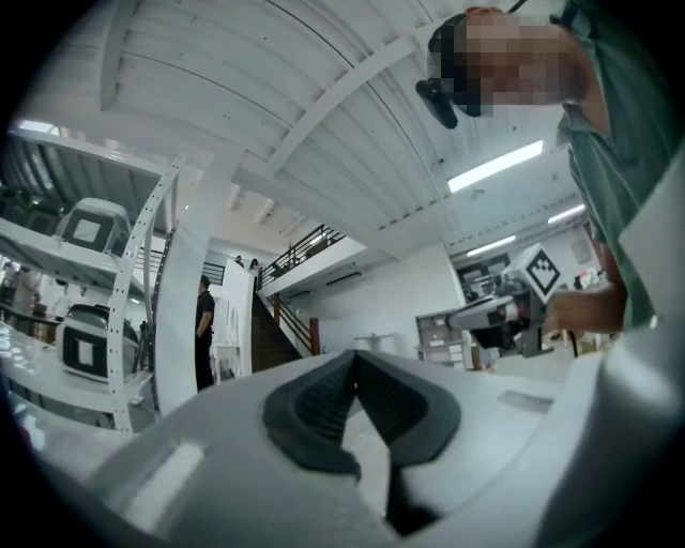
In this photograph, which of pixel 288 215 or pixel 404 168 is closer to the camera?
pixel 404 168

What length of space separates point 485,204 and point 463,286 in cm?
334.9

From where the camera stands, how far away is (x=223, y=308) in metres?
3.828

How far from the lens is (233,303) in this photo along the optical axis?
3277 millimetres

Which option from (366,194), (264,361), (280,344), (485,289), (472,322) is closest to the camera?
(472,322)

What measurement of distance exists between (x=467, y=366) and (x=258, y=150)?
14.114 ft

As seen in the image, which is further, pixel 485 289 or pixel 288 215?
pixel 288 215

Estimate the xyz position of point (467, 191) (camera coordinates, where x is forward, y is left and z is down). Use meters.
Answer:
(1.843, -1.716, -1.186)

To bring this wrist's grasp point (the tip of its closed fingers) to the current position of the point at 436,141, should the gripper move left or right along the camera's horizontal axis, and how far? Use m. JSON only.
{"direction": "right", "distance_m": 0.928}

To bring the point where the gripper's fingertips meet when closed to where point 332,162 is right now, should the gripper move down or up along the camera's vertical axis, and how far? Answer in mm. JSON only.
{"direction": "up", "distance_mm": 1244}

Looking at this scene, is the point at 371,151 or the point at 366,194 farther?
the point at 366,194

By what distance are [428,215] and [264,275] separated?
6403 mm

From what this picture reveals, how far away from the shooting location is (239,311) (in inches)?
112.94

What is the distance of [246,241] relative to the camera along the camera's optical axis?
6.303 meters

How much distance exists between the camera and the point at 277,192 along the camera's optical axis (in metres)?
1.506

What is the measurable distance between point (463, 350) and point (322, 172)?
3467mm

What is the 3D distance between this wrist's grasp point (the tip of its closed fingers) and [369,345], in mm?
3921

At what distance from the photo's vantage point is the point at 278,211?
6147 mm

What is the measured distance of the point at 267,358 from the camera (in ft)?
10.017

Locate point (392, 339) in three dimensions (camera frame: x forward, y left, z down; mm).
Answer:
(3189, -954, 1388)

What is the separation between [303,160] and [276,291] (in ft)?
14.079

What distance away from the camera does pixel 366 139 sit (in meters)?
1.298

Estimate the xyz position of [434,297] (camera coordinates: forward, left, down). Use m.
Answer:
(3.158, -1.842, 0.490)

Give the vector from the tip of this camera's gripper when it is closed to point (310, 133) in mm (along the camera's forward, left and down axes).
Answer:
(1070, 335, -1338)

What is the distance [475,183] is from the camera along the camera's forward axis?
1.540m

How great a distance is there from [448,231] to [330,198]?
265.6 centimetres

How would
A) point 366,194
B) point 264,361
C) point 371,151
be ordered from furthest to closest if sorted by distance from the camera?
1. point 264,361
2. point 366,194
3. point 371,151
